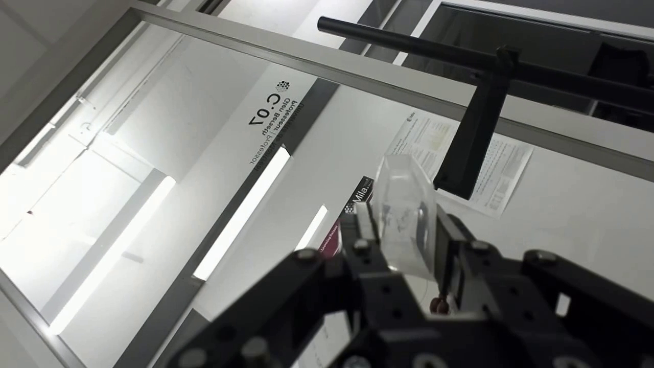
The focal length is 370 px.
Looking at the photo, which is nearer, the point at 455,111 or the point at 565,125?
the point at 565,125

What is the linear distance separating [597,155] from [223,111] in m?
1.320

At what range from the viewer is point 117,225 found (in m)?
1.576

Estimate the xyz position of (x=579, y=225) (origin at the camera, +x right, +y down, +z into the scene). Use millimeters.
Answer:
(902, 146, 1340)

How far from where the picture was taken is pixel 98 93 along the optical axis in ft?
5.140

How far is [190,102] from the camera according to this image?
160.2 cm

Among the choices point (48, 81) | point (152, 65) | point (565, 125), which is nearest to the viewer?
point (565, 125)

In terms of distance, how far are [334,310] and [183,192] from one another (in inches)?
62.65

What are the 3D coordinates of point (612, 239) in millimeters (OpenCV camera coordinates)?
(989, 192, 1299)

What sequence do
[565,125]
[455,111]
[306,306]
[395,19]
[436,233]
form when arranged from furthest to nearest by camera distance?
[395,19] → [455,111] → [565,125] → [436,233] → [306,306]

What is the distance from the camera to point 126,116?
63.96 inches

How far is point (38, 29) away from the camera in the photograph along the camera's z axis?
1.243 metres

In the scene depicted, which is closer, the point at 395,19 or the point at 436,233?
the point at 436,233

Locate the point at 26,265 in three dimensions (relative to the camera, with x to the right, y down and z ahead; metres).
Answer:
(-1.131, 0.306, 1.417)

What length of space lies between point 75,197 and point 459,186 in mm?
1515

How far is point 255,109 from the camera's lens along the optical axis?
1.541m

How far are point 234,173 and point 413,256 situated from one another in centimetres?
142.6

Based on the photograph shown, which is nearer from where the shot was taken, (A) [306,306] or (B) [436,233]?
(A) [306,306]

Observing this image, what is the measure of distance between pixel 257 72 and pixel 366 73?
796 millimetres

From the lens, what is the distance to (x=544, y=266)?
0.117m

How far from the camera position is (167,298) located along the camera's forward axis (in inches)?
64.54

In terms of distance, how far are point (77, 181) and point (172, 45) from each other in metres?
0.681

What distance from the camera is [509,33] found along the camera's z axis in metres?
3.095
